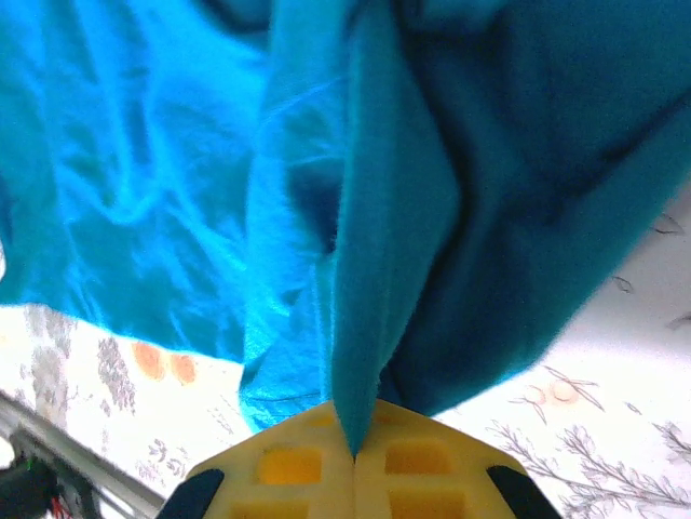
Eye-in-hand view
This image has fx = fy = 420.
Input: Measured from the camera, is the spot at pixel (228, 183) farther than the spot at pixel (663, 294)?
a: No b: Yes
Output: b
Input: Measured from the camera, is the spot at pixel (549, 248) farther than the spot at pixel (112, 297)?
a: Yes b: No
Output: b
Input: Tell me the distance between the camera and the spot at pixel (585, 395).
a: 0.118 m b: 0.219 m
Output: a
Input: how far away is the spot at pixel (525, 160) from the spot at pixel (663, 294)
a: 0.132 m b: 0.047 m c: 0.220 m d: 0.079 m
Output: b
